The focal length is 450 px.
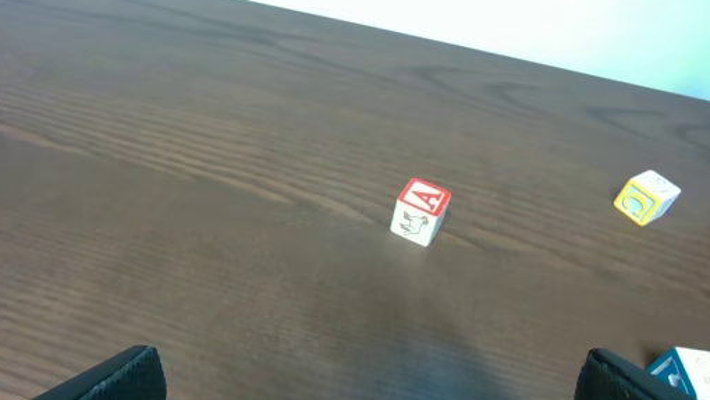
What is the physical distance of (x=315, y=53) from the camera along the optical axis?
515mm

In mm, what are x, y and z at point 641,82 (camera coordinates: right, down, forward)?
(380, -155, 590)

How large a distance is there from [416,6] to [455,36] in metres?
0.065

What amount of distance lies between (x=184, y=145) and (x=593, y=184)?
0.354 metres

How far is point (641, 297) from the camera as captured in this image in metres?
0.309

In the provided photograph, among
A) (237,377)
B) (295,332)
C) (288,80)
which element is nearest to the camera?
(237,377)

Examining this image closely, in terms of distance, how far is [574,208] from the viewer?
37.2cm

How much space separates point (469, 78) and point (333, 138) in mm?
210

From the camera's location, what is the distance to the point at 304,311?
270mm

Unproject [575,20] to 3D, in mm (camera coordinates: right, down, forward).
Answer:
(275, -224, 559)

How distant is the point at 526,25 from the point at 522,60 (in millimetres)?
44

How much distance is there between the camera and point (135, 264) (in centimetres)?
28.1

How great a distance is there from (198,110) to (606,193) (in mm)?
369

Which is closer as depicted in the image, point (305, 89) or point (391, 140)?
point (391, 140)

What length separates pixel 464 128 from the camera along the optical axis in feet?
1.443

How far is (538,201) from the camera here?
372 millimetres

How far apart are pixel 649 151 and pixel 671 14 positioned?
0.206 meters

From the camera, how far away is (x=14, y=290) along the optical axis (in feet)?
0.847

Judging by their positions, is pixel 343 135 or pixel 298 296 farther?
pixel 343 135

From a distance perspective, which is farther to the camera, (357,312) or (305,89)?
(305,89)

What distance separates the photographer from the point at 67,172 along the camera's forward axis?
1.088 ft

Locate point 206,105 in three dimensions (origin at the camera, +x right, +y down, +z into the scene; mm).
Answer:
(-134, -86, 416)

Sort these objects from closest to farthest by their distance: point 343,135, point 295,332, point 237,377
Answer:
point 237,377, point 295,332, point 343,135
